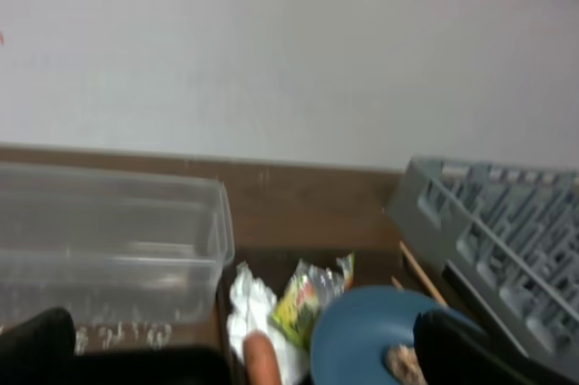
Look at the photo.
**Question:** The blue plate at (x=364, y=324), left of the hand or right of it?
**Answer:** right

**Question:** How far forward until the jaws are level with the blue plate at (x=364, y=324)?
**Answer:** 21.1 centimetres

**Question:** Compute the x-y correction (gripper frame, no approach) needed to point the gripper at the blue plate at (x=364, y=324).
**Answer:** 12.2 centimetres right, 20.9 centimetres down

